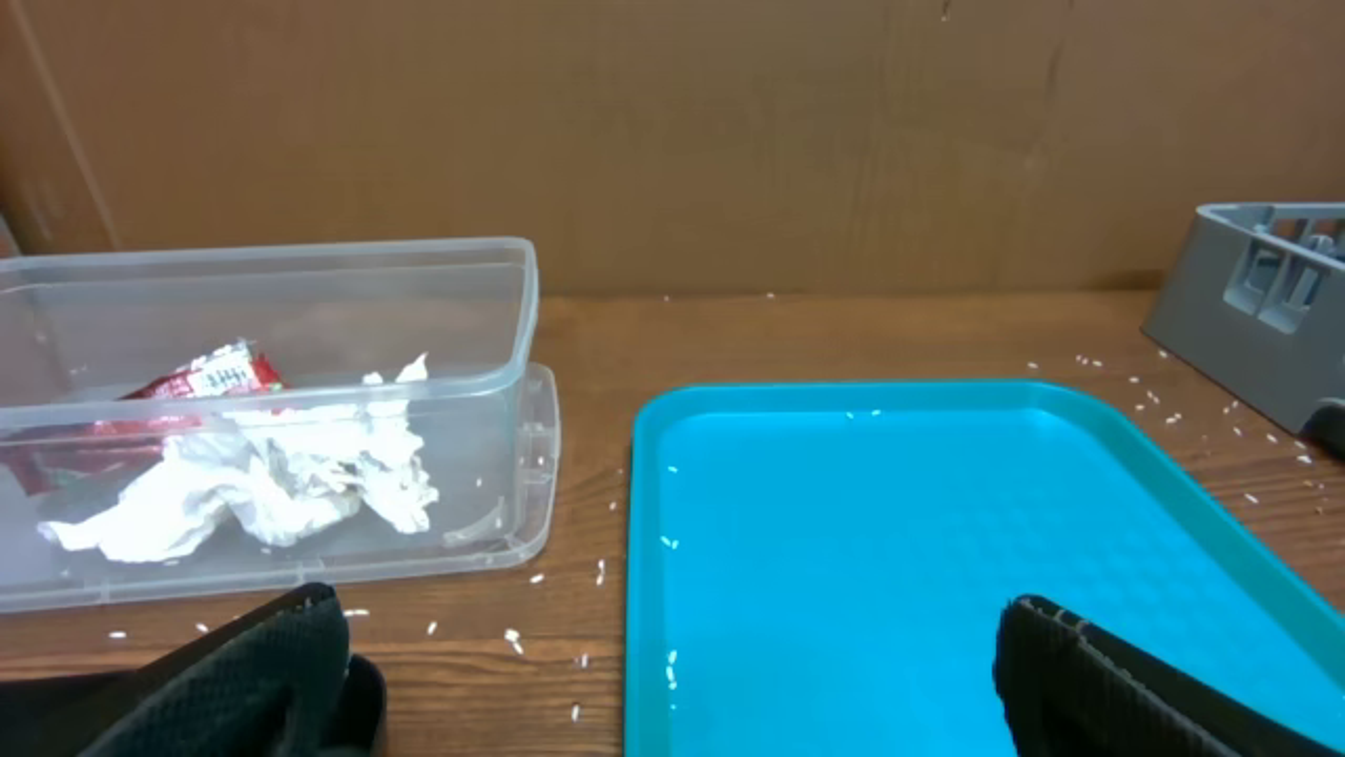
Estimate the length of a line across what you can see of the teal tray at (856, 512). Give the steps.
True size ≈ 30.2 cm
Edge pixels: (630, 570), (1281, 565)
Apparent size = √((1281 - 630)² + (570 - 565)²) = 651 px
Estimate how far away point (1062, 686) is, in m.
0.08
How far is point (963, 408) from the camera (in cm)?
45.3
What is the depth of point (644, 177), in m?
0.57
